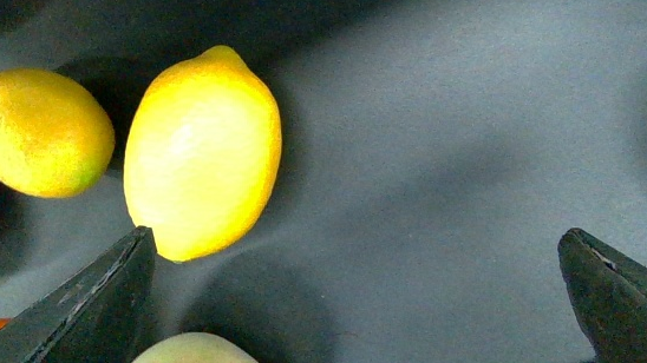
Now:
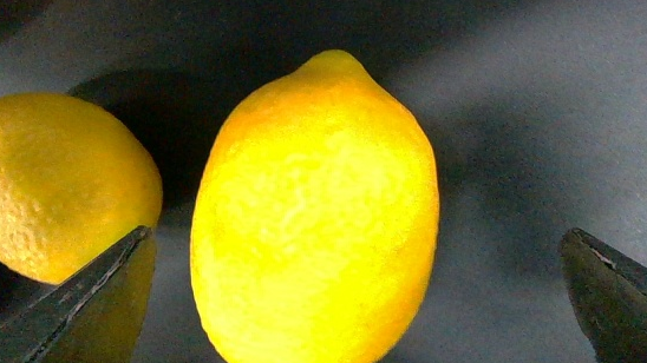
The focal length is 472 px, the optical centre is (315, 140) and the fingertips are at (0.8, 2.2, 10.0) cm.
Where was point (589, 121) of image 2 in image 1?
[375, 102]
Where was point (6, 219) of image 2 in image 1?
[6, 146]
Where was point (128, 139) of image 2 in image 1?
[92, 102]
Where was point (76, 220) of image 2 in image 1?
[53, 149]
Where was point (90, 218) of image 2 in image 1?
[62, 147]
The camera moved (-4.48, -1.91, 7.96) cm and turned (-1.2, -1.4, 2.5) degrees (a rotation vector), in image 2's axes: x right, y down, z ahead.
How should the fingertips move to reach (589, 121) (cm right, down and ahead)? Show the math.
In image 1: (375, 102)
Lens distortion: small
Without the rotation = (375, 102) rotated by (1.2, 1.4, -2.5) degrees = (385, 89)
Shift in x = 385 − 589 = -204 px
Pixels from centre = 385 − 315 = 70 px
Depth = (focal length × move right − pixels from centre × move ahead) ÷ shift = (472 × (-4.48) − 70 × 7.96) ÷ (-204) = (-2114.56 − 557.2) ÷ (-204) = -2671.76 ÷ (-204) = 13.1 cm
Right of the camera = (x − centre x) × depth ÷ focal length = (589 − 315) × 13.1 ÷ 472 = 7.6 cm
Down from the camera = (y − centre y) × depth ÷ focal length = (121 − 140) × 13.1 ÷ 472 = -0.5 cm
Offset = (right, down, depth) − fingertips = (7.6, -0.5, 13.1) − (0.8, 2.2, 10.0) = (6.8, -2.7, 3.1) cm
Between the fingers? no
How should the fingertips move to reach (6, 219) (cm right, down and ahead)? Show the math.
In image 1: (6, 146)
Lens distortion: small
Without the rotation = (6, 146) rotated by (1.2, 1.4, -2.5) degrees = (23, 149)
Shift in y = 149 − 219 = -70 px
Pixels from centre = 149 − 140 = 9 px
Depth = (focal length × move down − pixels from centre × move ahead) ÷ shift = (472 × (-1.91) − 9 × 7.96) ÷ (-70) = (-901.52 − 71.64) ÷ (-70) = -973.16 ÷ (-70) = 13.9 cm
Right of the camera = (x − centre x) × depth ÷ focal length = (6 − 315) × 13.9 ÷ 472 = -9.1 cm
Down from the camera = (y − centre y) × depth ÷ focal length = (219 − 140) × 13.9 ÷ 472 = 2.3 cm
Offset = (right, down, depth) − fingertips = (-9.1, 2.3, 13.9) − (0.8, 2.2, 10.0) = (-9.9, 0.1, 3.9) cm
Between the fingers? no
